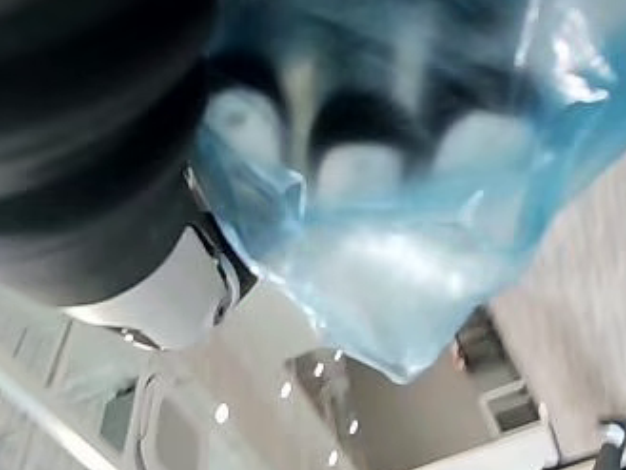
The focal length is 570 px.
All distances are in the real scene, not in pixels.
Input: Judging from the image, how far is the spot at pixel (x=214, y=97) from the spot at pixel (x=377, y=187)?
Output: 27 mm
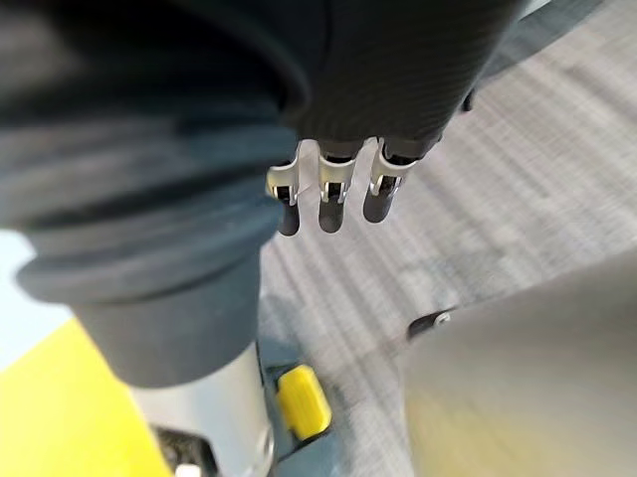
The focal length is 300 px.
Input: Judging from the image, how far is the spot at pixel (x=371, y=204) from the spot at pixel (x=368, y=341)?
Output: 479 mm
